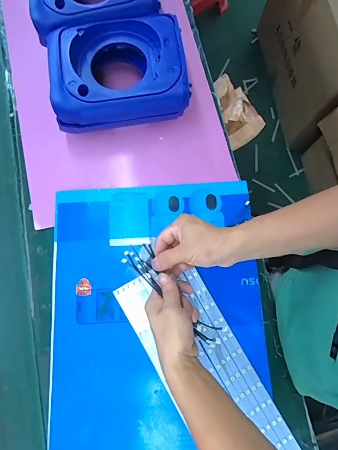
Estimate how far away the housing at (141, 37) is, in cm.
51.7
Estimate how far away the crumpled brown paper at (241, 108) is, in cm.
86.8
